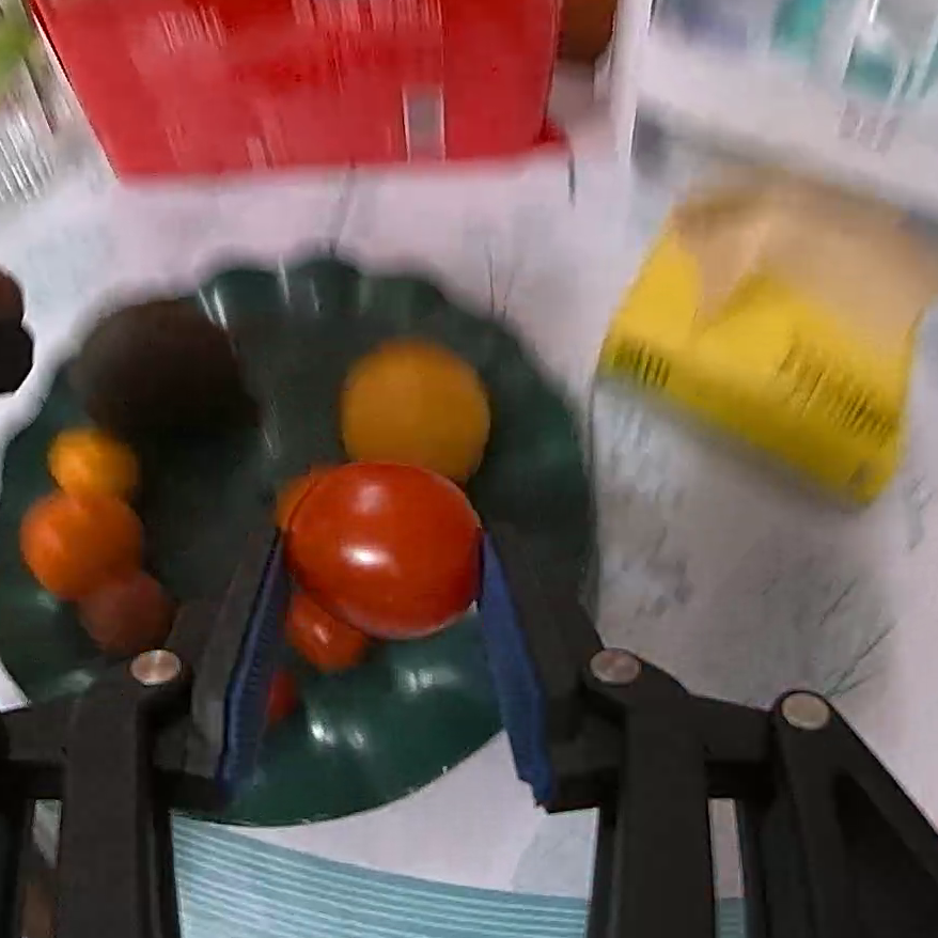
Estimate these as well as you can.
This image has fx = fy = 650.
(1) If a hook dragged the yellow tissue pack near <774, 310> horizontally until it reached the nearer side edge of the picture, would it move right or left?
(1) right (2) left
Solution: (1)
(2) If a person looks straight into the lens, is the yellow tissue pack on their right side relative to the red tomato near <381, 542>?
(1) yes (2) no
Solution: (2)
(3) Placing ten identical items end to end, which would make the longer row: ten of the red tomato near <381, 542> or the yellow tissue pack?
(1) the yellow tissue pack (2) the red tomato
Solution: (1)
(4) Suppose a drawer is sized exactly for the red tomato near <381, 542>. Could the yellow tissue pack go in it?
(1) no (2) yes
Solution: (1)
